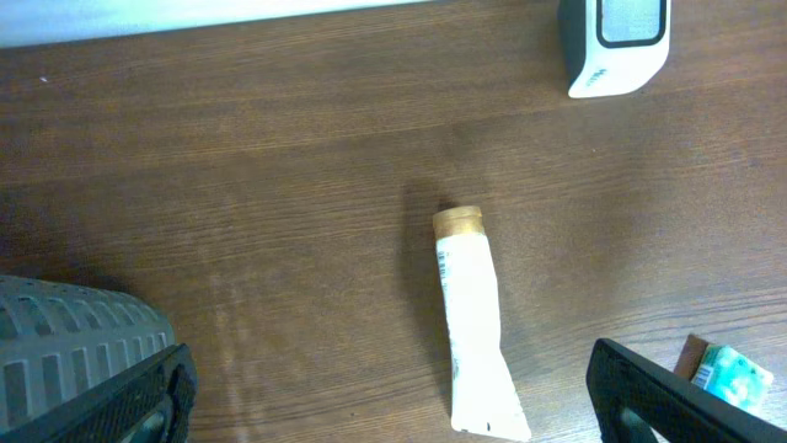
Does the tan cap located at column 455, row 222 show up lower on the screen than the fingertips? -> No.
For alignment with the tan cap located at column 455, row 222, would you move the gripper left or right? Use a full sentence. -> With respect to the fingers, the tan cap located at column 455, row 222 is located on the right.
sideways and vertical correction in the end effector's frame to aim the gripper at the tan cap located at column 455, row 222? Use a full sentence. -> The in-plane displacement from the gripper axis to the tan cap located at column 455, row 222 amounts to 0.057 m right and 0.096 m down.
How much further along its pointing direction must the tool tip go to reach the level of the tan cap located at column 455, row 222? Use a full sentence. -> In the pointing direction, the distance still to close between the jaws and the tan cap located at column 455, row 222 is 0.273 m.
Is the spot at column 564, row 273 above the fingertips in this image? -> Yes.
